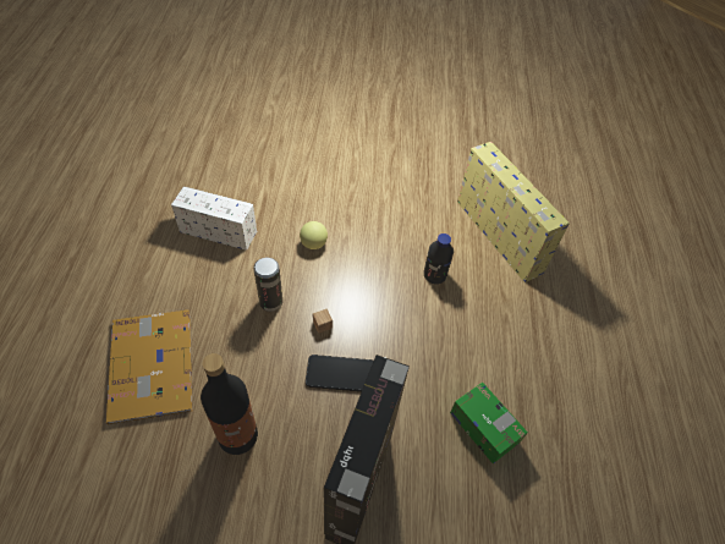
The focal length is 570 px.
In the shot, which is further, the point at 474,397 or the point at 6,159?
the point at 6,159

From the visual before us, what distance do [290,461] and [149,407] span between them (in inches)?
11.64

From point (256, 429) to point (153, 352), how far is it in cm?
28.7

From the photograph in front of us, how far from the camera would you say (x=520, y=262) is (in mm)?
1328

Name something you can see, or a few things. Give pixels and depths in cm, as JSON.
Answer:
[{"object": "box", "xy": [510, 212], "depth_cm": 129.2}, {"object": "bottle", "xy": [439, 259], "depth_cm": 125.4}]

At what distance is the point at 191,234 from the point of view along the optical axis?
4.500 feet

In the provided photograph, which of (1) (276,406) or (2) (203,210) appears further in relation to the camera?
(2) (203,210)

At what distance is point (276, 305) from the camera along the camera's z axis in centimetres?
124.3

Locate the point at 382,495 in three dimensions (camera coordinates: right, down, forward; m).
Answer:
(0.035, 0.409, 1.036)

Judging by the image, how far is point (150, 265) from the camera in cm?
131.7

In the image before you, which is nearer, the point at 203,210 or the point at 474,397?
the point at 474,397

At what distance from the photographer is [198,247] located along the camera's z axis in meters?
1.356

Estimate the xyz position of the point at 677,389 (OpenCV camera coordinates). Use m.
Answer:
(0.660, 0.246, 1.196)

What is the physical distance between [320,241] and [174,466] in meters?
0.575

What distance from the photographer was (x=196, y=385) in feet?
3.756

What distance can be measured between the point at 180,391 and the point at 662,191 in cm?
133.0

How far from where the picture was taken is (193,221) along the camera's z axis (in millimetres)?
1329

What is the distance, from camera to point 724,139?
169.5 cm
